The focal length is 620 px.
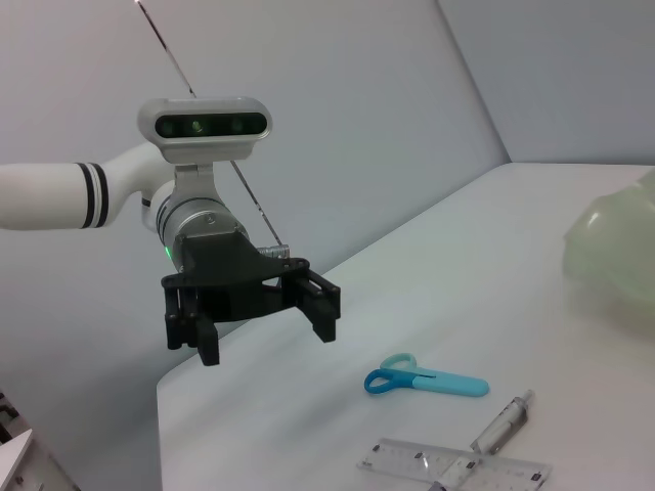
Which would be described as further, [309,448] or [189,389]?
[189,389]

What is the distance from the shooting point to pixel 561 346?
462 mm

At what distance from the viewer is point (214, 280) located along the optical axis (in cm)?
39.4

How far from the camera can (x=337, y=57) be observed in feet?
2.821

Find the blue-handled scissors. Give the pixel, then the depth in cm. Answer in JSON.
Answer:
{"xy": [425, 384], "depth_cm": 49.4}

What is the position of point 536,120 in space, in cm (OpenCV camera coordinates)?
(26.7, -16.8, 82.5)

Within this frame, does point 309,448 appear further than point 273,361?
No

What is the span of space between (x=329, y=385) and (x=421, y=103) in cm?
48.3

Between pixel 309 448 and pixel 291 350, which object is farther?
pixel 291 350

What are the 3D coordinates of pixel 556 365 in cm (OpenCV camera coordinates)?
(15.7, 8.4, 44.2)

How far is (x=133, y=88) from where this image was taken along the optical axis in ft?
2.611

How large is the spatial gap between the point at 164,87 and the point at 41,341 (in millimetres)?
360

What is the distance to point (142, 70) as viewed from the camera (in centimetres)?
79.7

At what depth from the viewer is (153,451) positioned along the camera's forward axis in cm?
85.8

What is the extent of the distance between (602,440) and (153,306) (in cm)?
61.9

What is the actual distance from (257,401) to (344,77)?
0.469 meters

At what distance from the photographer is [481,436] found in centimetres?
40.2

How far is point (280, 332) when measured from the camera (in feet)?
2.526
